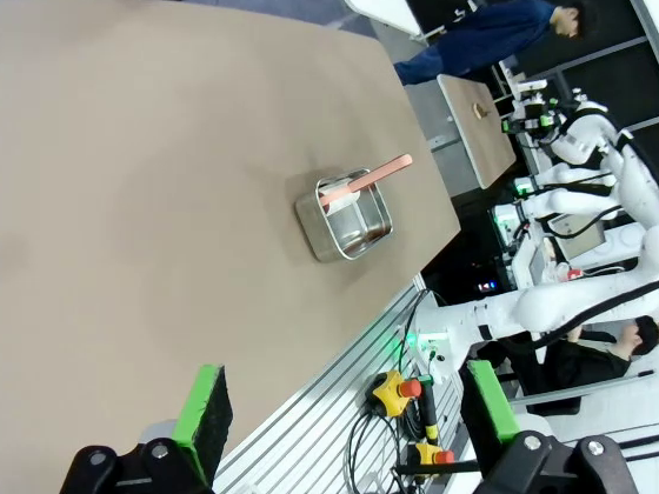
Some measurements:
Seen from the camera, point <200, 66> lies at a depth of 22.1 in.
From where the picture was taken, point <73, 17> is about 15.9 in away.
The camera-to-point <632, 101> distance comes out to 121.8 in.
